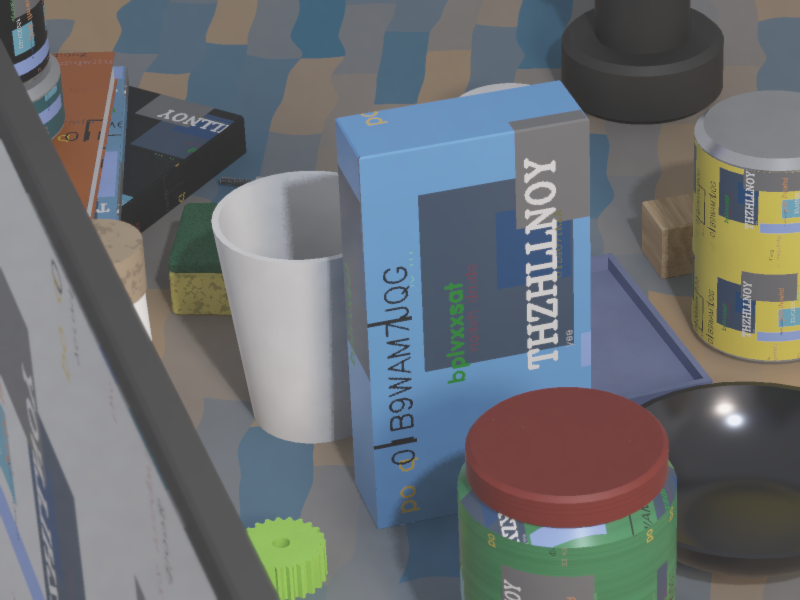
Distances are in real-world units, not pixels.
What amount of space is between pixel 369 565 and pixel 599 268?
0.844 ft

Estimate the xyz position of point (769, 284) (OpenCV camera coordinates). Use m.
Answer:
(0.169, -0.007, 1.399)

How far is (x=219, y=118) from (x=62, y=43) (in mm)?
171

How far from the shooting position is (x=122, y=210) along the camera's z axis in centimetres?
153.2

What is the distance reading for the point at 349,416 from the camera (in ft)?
4.53

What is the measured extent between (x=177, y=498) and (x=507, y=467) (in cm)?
57.6

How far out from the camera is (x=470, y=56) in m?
1.71

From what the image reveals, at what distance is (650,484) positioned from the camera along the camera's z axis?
115.0 cm

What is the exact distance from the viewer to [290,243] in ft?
4.60

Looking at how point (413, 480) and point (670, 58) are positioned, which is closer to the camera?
point (413, 480)

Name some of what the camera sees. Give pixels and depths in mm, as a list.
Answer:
- cup [289, 301]: 1334 mm
- box [458, 278]: 1271 mm

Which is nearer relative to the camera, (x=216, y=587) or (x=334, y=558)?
(x=216, y=587)

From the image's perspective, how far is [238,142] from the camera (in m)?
1.61

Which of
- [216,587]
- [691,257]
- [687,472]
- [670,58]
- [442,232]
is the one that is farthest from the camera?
[670,58]

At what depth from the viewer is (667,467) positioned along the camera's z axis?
1.17 m

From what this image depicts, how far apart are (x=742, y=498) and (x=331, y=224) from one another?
8.97 inches

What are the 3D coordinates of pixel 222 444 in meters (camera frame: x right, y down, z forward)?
(-0.081, 0.066, 1.387)

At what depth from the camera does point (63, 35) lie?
1.75m
